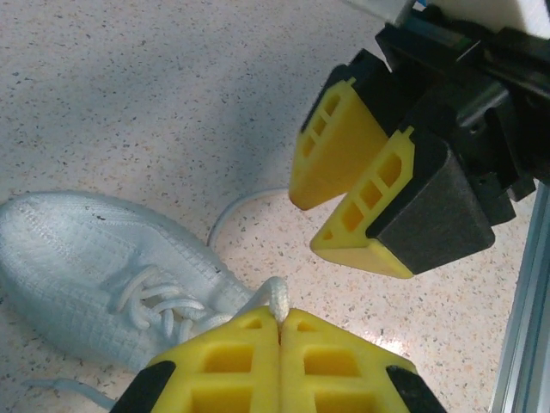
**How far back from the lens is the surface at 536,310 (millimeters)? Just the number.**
309

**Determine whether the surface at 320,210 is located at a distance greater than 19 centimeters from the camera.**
Yes.

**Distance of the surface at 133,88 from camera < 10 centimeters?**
No.

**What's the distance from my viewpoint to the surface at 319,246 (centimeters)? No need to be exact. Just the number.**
14

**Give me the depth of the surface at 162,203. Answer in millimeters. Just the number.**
249

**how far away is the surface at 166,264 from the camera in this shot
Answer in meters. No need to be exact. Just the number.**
0.20

